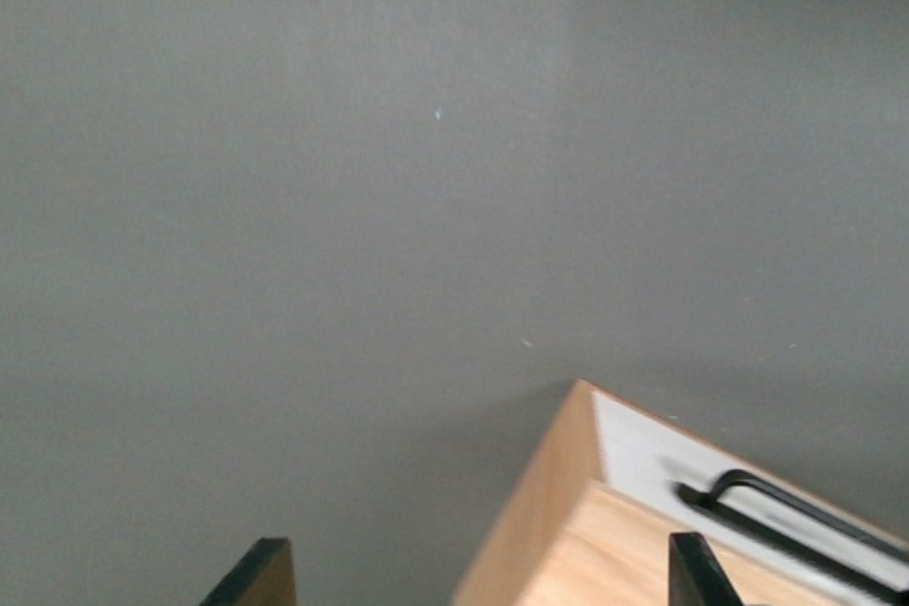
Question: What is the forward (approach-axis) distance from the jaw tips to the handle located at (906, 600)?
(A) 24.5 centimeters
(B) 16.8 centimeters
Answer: A

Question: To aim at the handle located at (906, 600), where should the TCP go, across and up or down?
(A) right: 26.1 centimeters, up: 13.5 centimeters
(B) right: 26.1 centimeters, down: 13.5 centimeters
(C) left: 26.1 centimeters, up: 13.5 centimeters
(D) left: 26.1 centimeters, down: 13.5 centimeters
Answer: B

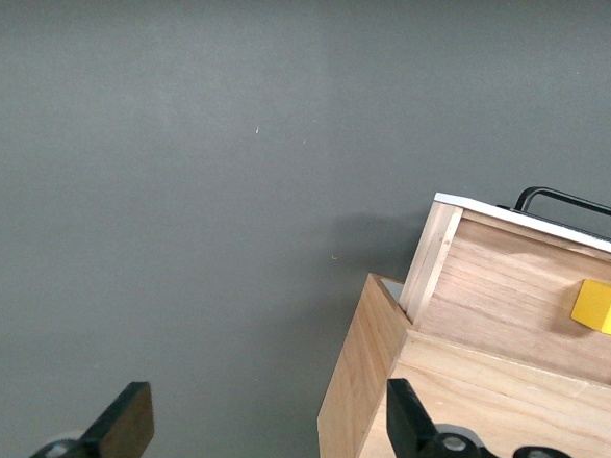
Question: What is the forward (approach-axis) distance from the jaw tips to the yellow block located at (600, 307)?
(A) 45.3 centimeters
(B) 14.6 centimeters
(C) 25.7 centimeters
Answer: C

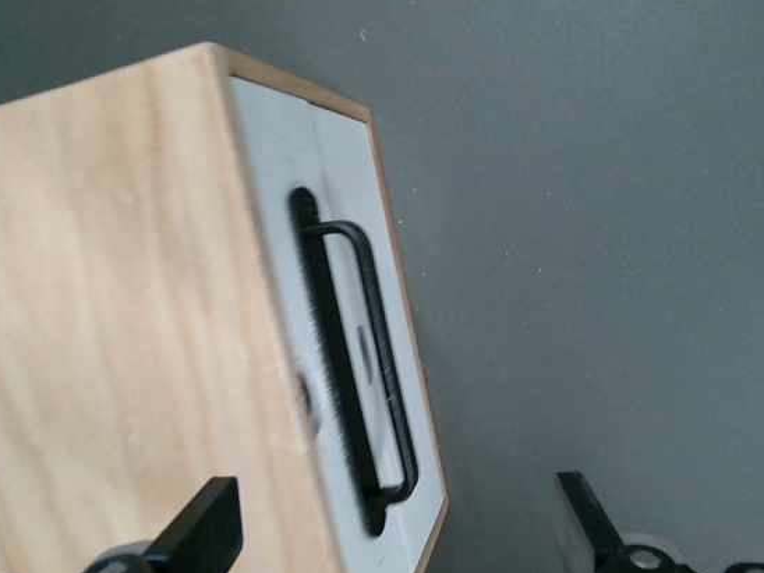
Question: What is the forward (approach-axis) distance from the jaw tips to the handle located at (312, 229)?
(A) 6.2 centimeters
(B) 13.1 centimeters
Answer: B

